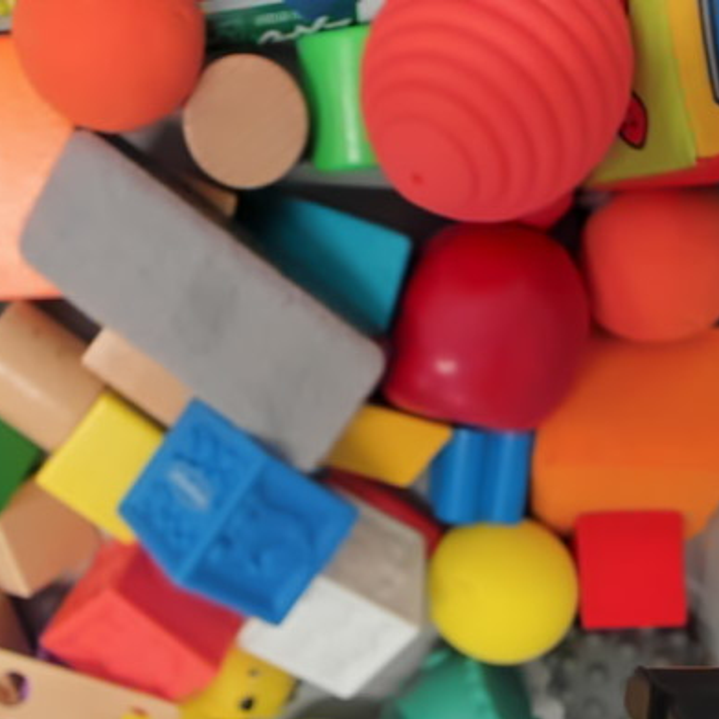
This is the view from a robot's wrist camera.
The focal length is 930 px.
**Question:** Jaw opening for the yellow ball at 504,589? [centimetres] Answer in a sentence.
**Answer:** Measured across, the yellow ball at 504,589 comes to 5.8 centimetres.

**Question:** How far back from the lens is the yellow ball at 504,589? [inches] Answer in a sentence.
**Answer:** The z-distance from the camera to the yellow ball at 504,589 is 14.6 inches.

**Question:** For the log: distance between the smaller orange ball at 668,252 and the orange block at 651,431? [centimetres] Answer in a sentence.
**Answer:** A straight line from the smaller orange ball at 668,252 to the orange block at 651,431 would be 6.8 centimetres long.

